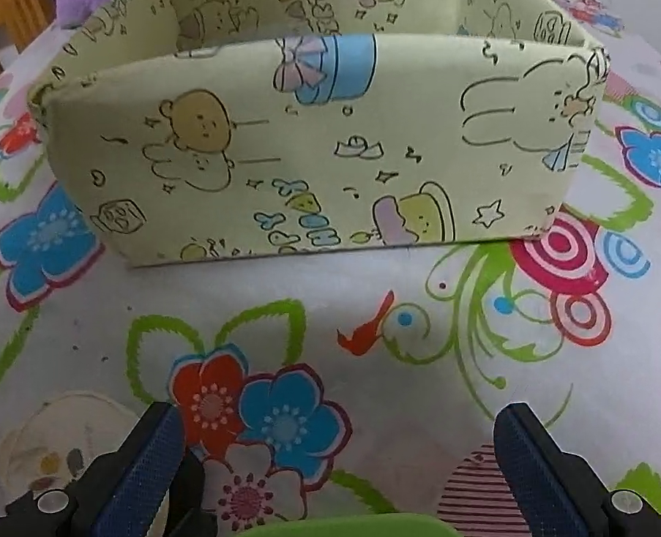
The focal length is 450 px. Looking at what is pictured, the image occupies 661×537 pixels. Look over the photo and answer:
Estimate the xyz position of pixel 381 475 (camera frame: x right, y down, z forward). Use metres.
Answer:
(0.017, 0.069, 0.138)

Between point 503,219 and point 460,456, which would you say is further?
point 503,219

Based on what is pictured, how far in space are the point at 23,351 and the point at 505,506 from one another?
0.211 metres

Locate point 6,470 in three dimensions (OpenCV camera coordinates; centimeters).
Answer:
(-12.8, 7.7, 13.0)

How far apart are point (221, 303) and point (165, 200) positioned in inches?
1.95

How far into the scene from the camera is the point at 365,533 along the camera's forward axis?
4.78 inches

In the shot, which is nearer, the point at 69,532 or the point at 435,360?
the point at 69,532

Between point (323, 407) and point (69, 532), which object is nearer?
point (69, 532)

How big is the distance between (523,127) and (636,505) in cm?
11.8

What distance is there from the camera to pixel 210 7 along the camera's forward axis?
226 mm

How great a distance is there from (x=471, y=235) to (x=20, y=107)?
1.252 feet

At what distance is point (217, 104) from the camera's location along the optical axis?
0.398 ft

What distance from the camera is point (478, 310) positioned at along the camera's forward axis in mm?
173

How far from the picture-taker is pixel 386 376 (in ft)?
0.524

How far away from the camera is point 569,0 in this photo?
0.405 meters

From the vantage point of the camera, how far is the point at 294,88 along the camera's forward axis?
0.120 meters

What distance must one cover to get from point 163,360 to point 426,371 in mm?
102

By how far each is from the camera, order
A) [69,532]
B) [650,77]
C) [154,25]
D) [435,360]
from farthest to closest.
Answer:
[650,77] → [154,25] → [435,360] → [69,532]

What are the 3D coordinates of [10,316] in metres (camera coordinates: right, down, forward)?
(-0.160, 0.022, 0.183)

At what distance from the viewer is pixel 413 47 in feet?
0.373

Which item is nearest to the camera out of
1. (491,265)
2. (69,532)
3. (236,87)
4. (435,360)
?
(69,532)

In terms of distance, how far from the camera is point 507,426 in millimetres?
104

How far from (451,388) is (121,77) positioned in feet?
0.492
